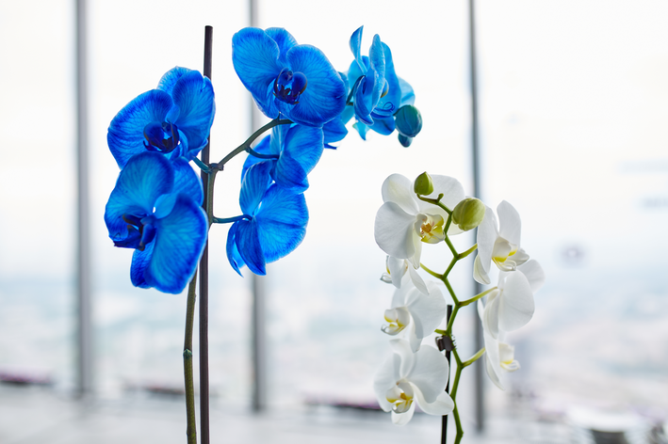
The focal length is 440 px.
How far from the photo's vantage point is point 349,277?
212 cm

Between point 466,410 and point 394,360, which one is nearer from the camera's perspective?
point 394,360

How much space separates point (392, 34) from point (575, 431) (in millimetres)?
1824

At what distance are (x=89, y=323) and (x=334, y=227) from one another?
1.52 meters

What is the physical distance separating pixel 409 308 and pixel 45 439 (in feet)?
7.56

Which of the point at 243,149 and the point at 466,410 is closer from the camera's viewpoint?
the point at 243,149

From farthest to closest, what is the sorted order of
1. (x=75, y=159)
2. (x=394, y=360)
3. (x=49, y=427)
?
(x=75, y=159), (x=49, y=427), (x=394, y=360)

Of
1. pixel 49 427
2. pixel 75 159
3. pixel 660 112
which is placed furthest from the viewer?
pixel 75 159

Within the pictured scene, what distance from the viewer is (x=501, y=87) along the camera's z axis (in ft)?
6.31

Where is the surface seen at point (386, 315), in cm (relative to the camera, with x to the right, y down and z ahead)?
(4, 7, 35)

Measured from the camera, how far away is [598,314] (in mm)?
1794

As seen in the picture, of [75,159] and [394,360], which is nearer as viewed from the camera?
[394,360]

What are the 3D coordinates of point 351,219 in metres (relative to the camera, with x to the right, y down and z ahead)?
(0.09, -0.01, 2.12)

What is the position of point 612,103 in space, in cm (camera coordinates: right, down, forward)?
(113, -48, 178)

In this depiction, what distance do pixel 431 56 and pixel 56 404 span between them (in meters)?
2.62

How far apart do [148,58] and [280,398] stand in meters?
1.94

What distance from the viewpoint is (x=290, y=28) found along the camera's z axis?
218 centimetres

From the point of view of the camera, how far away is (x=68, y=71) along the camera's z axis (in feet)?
8.16

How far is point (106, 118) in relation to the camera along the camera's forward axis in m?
2.48

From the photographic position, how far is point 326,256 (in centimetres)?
215

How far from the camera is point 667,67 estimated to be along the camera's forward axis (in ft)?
5.69

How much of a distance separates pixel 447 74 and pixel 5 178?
8.34ft

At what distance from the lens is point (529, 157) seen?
6.18 feet
